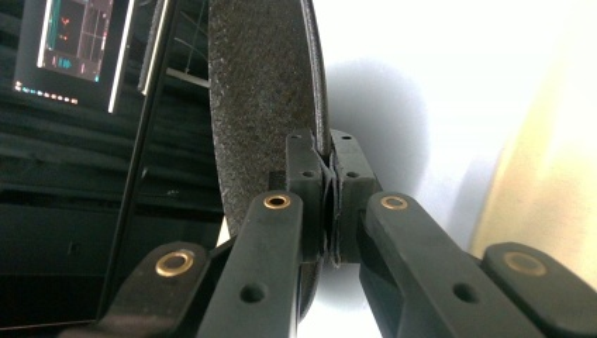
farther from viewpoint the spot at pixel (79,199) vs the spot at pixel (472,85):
the spot at pixel (79,199)
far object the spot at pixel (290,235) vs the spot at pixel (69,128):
the spot at pixel (69,128)
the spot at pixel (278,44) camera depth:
18.1 cm
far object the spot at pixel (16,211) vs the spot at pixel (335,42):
the spot at pixel (16,211)
